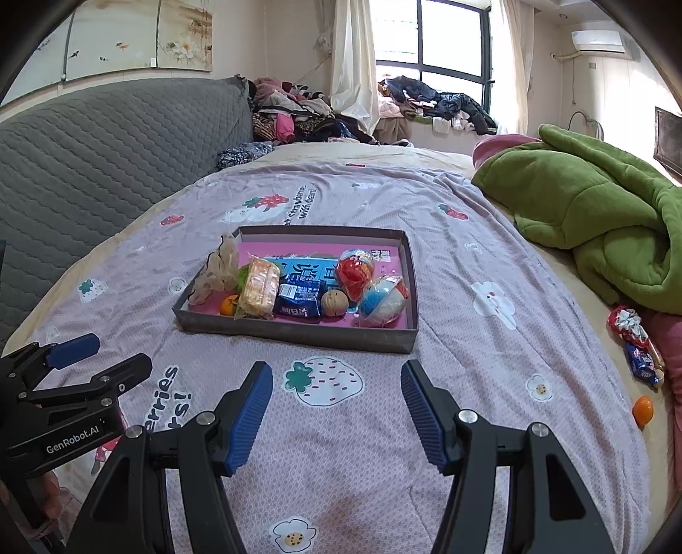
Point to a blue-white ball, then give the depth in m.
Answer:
(382, 301), 0.265 m

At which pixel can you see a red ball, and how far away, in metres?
(354, 273), 0.308 metres

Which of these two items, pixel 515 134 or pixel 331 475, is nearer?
pixel 331 475

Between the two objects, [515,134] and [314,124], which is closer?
[515,134]

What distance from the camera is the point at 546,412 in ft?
0.59

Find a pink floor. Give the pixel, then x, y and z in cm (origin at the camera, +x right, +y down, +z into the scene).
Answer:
(298, 382), at (-3.8, 8.1, 24.0)

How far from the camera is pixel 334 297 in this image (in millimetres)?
301

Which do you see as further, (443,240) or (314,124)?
(314,124)

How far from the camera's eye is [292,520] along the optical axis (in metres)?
0.13

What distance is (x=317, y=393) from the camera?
23.0 centimetres

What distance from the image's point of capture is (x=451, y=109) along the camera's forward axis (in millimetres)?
1998

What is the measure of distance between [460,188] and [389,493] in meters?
0.71

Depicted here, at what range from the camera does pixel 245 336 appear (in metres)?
0.29

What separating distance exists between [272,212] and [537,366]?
0.56 meters

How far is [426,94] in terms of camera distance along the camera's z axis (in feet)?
6.99

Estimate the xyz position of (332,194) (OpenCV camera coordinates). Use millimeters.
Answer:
(-16, -261, 621)

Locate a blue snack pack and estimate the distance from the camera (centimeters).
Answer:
(299, 298), 30.2 centimeters

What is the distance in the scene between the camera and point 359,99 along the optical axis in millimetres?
1834

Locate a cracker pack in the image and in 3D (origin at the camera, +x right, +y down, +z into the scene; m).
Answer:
[258,288], at (-0.089, -0.011, 0.281)

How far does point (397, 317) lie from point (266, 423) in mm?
171

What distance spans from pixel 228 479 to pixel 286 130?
6.052ft

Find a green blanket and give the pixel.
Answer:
(597, 222)

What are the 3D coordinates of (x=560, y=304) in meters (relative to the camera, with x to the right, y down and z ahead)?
(0.345, 0.010, 0.299)
